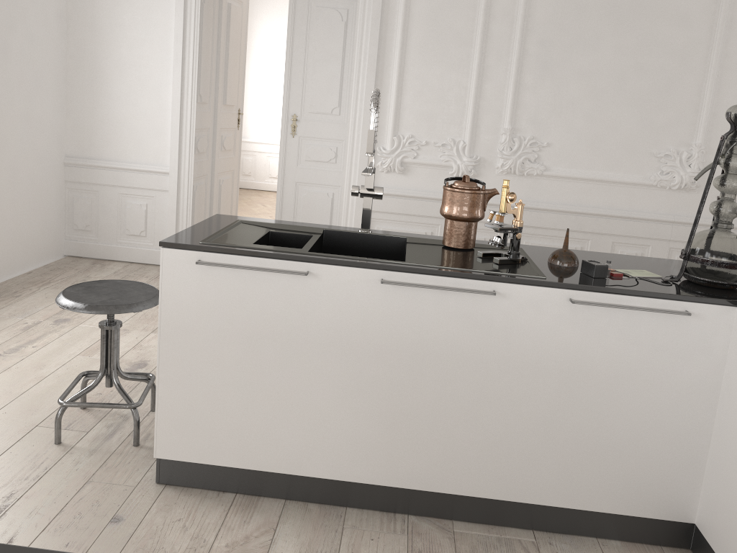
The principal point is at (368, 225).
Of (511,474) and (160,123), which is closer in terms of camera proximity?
(511,474)

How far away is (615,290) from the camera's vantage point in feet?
6.70

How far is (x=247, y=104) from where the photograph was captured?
1018 cm

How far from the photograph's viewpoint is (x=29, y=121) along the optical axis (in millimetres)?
4585

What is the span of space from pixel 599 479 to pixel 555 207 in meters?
2.98

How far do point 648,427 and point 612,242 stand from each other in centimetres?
302

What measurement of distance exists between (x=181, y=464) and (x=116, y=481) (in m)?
0.24

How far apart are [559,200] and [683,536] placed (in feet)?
9.96

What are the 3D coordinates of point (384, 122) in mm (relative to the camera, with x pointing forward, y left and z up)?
(4904, -125, 792)

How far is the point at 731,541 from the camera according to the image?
1.92 meters

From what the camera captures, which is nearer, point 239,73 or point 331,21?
point 331,21

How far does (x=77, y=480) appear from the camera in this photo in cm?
225

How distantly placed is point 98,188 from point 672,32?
457cm

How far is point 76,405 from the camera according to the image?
2.45 metres

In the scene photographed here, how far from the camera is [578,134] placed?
15.8 ft

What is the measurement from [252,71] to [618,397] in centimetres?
894

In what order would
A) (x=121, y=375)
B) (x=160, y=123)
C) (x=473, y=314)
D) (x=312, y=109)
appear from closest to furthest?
(x=473, y=314), (x=121, y=375), (x=160, y=123), (x=312, y=109)

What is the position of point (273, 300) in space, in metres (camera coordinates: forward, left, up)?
(2.13, 0.32, -0.25)

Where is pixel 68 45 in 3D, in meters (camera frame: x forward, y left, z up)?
(4.98, 2.35, 1.41)

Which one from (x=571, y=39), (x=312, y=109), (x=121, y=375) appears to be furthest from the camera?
(x=312, y=109)

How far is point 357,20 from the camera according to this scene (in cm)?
479

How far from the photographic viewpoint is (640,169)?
4825 millimetres

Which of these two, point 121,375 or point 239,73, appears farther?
point 239,73
